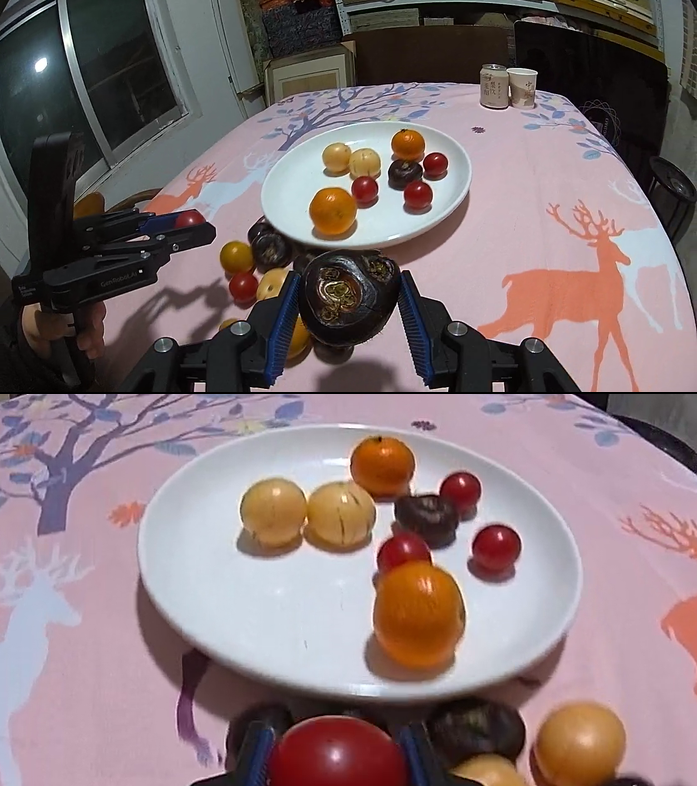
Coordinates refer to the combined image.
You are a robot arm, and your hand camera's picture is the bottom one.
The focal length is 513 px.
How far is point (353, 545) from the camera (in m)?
0.315
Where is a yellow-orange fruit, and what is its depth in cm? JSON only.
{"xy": [580, 748], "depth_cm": 19.1}
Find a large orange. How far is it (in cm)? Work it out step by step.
Position in the image: (419, 614)
Edges: (374, 611), (465, 623)
Size in pixels = sqrt((465 - 374)^2 + (623 - 611)^2) = 92 px
Actual size: about 4.2 cm
Distance from the camera = focal length * actual size / size in pixels = 513 * 4.2 / 92 = 23.4 cm
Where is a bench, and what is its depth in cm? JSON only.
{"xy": [8, 531], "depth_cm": 32.6}
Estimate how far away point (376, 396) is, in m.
0.543
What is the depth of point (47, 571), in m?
0.295
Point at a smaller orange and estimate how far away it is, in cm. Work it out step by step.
Position in the image: (383, 465)
Edges: (350, 468), (415, 468)
Size in pixels = 415 - 350 = 65 px
Actual size: about 4.5 cm
Distance from the camera = focal length * actual size / size in pixels = 513 * 4.5 / 65 = 35.5 cm
